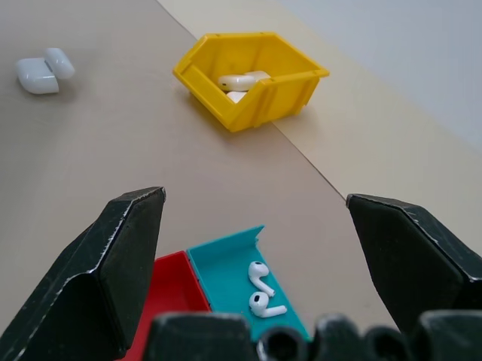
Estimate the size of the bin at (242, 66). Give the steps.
Real size: about 15.9 cm
Edge pixels: (207, 33), (292, 114)
Size in the image = sqrt((292 - 207)^2 + (114 - 33)^2) = 117 px
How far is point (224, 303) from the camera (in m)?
0.226
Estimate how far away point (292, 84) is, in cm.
37.5
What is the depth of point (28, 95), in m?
0.321
